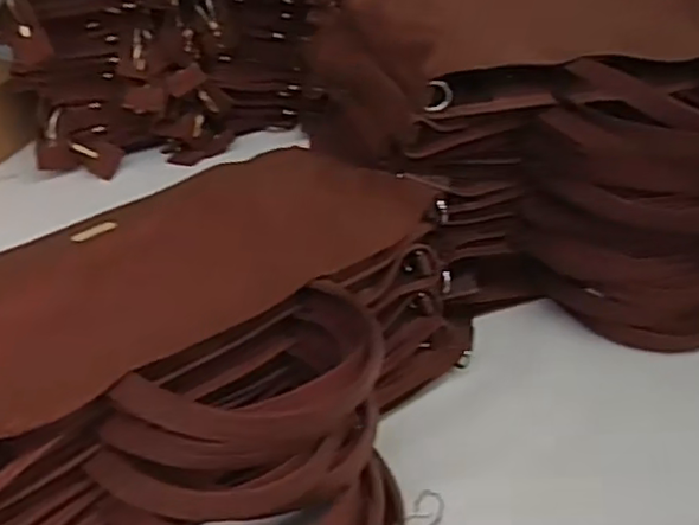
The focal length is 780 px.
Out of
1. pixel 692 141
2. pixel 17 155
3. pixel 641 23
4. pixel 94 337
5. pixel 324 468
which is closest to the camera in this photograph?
pixel 324 468

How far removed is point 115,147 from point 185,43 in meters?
0.14

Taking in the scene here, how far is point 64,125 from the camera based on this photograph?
878 mm

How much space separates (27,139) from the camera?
912 millimetres

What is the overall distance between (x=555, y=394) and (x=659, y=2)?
1.022ft

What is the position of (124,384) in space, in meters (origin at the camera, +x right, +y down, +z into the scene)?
(-0.116, 0.063, 0.408)

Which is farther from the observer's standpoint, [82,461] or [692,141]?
[692,141]

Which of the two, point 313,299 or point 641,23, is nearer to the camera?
point 313,299

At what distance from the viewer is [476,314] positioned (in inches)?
23.86

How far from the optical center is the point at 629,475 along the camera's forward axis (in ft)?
1.62

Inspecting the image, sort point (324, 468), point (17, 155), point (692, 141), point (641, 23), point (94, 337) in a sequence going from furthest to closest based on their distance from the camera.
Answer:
point (17, 155), point (641, 23), point (692, 141), point (94, 337), point (324, 468)

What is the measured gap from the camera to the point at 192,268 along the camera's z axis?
0.51 meters

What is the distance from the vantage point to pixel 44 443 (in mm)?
401

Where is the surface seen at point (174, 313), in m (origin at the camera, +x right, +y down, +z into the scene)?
(-0.105, 0.031, 0.472)

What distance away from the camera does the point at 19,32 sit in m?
0.81

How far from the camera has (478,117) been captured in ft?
1.78

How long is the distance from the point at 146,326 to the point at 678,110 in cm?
36.6

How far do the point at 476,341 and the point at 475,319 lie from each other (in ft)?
0.06

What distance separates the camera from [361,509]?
41.3 cm

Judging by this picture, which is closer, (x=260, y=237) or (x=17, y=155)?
(x=260, y=237)

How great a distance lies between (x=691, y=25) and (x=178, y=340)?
44.2cm

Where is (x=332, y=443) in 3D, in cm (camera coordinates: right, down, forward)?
(-0.8, 9.1, 39.2)

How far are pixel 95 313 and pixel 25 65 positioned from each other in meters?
0.45
